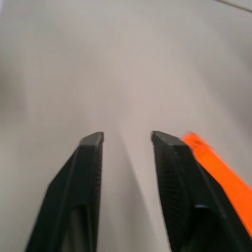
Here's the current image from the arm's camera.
Pixel column 175, row 239 appears at a camera distance of 70 mm.
Measured from the camera, pixel column 189, row 158 is 70 mm away.
The camera sees pixel column 84, row 147 at a depth of 76 mm.
Looking through the camera, pixel column 80, row 154 is about 72 mm away.
Taking depth into account, pixel column 189, row 158 and pixel column 97, row 148 are 33 mm apart.
